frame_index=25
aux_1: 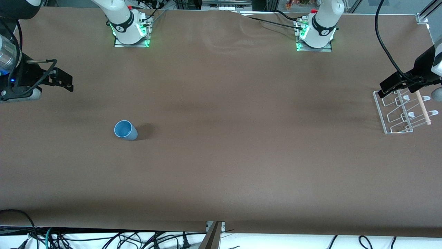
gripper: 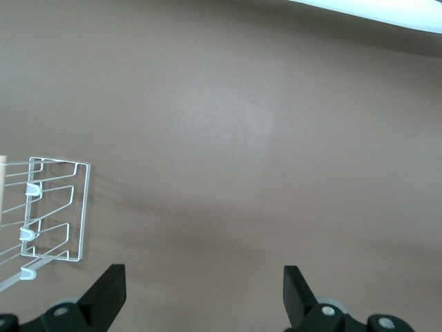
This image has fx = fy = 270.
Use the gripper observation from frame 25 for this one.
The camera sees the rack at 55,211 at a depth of five hundred seventy-five millimetres.
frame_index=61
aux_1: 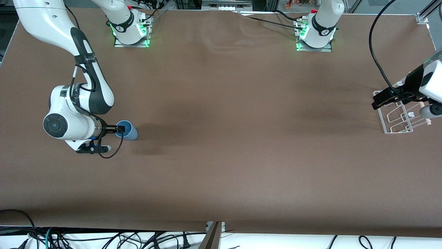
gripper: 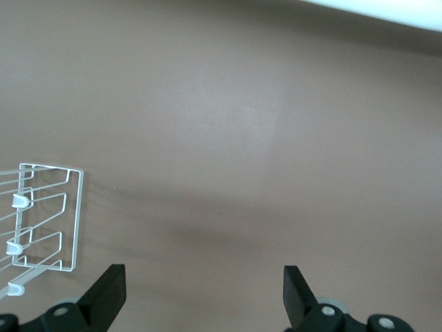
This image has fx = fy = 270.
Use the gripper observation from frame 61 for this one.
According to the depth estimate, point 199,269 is six hundred millimetres from the camera.
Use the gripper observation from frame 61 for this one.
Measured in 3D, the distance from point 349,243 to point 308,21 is four hundred eighty-nine millimetres.
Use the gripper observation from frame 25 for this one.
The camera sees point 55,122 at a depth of six hundred three millimetres.
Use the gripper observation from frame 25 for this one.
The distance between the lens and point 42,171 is six hundred seven millimetres.
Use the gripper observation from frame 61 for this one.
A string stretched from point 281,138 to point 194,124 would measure one hundred ninety millimetres.
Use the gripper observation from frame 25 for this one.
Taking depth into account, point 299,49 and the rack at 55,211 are six hundred forty-two millimetres apart.
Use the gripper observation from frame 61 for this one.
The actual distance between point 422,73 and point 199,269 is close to six hundred forty-one millimetres.
